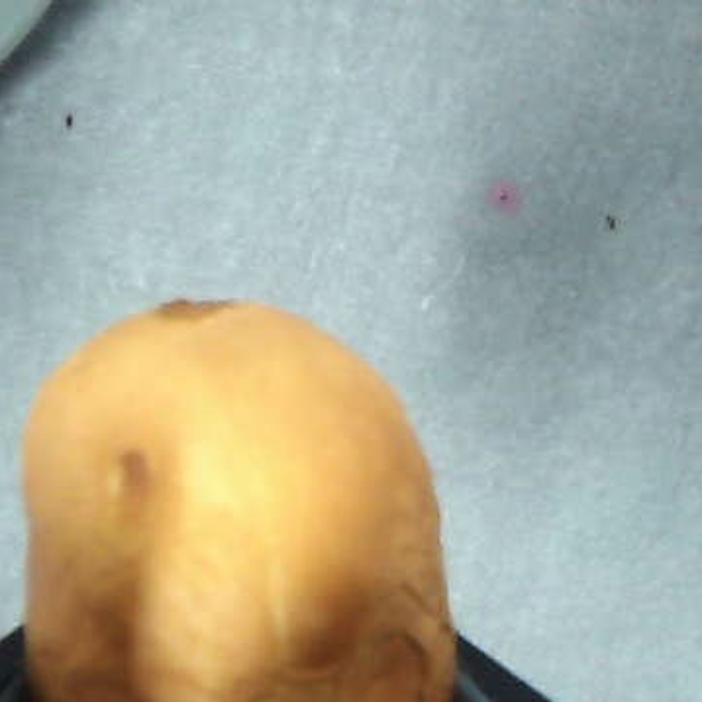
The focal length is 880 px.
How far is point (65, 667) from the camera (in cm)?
9.5
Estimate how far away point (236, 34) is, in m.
0.324
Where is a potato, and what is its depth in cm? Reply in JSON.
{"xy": [240, 638], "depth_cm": 8.3}
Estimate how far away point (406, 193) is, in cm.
31.9
